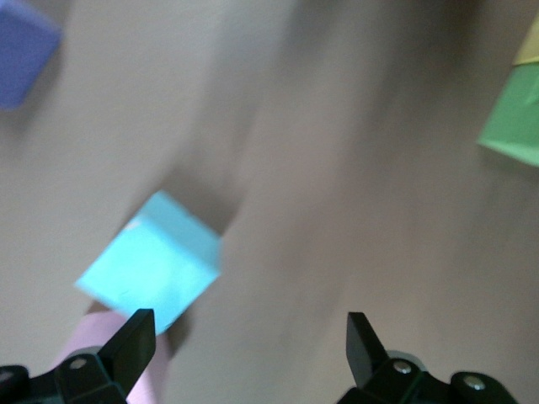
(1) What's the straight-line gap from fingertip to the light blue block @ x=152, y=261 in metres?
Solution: 0.075
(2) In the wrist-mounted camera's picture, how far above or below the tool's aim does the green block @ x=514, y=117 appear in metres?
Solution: up by 0.120
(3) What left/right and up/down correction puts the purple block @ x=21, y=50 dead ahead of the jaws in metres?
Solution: left by 0.133 and up by 0.148
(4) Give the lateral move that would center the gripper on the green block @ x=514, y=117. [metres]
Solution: right by 0.188
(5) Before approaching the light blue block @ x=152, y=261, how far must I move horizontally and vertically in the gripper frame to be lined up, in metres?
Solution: left by 0.062 and up by 0.026
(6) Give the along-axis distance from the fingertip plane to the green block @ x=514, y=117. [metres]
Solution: 0.084
